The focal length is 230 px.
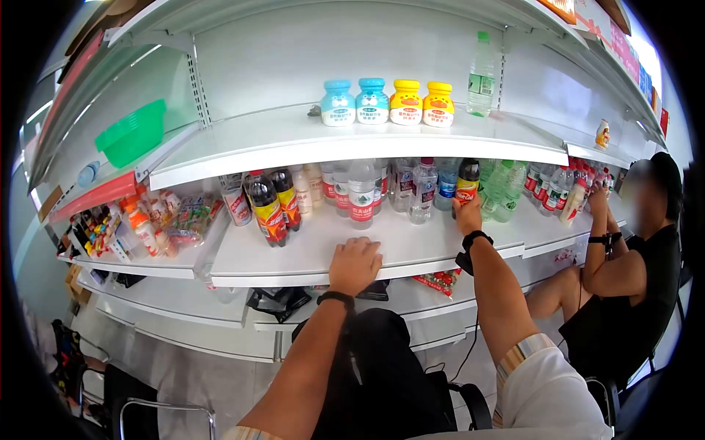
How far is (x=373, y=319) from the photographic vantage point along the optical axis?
51.7 centimetres

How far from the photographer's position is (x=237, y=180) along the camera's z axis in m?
0.59

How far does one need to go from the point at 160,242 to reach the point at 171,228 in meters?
0.06

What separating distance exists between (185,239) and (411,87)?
68.3 centimetres

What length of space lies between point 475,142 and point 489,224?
38.6 centimetres

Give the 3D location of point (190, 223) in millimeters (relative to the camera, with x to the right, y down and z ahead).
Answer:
(-483, 14, 536)

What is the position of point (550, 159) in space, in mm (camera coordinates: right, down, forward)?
(425, -128, 338)

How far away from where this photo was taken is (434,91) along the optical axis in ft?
1.07

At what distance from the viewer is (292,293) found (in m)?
0.79

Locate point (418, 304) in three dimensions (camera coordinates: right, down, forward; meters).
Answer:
(0.224, 0.304, 0.730)

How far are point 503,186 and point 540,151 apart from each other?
22.0 centimetres

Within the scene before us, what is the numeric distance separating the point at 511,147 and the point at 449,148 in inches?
5.30

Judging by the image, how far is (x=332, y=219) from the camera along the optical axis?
642 millimetres

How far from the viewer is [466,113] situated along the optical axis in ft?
1.56

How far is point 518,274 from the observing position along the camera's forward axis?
2.682 feet

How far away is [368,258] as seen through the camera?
0.51 m

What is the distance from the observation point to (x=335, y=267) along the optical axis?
0.48 m
